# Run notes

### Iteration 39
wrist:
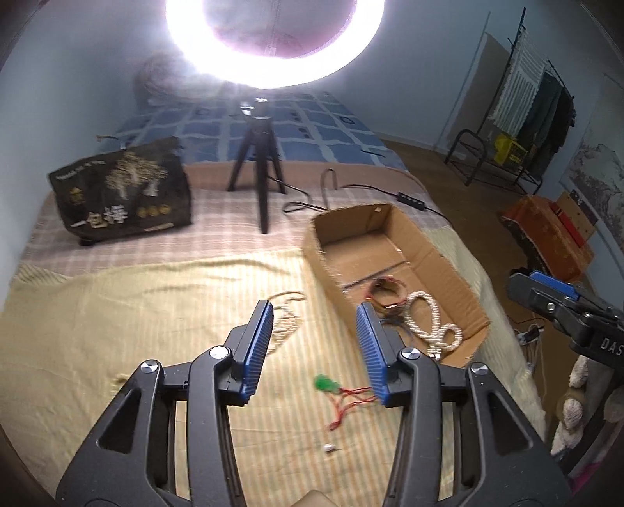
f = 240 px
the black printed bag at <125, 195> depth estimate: 10.5in
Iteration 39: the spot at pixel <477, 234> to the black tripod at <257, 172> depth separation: 31.5in

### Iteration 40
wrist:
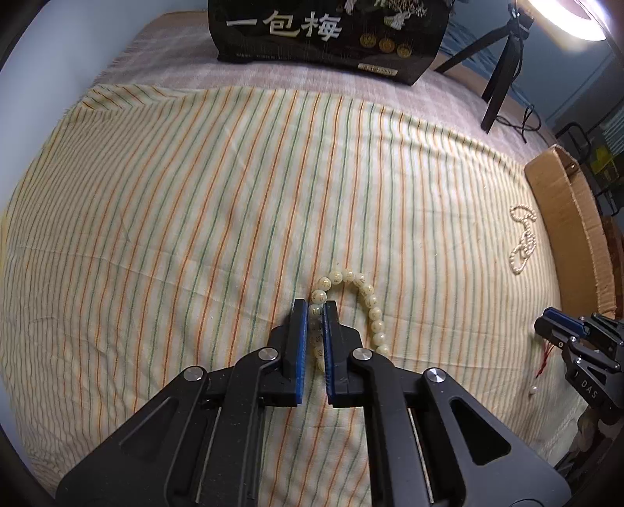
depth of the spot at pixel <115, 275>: 4.3in
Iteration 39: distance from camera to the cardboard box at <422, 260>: 14.0in
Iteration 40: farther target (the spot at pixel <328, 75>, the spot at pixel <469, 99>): the spot at pixel <469, 99>
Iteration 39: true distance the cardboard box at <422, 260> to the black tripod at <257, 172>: 11.4in
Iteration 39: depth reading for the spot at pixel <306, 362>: 9.9in
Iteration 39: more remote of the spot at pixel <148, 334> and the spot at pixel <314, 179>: the spot at pixel <314, 179>
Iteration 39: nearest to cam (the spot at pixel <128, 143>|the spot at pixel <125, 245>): the spot at pixel <125, 245>
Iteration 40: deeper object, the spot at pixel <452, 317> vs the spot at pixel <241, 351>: the spot at pixel <452, 317>
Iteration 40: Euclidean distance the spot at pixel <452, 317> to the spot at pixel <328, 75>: 9.5in
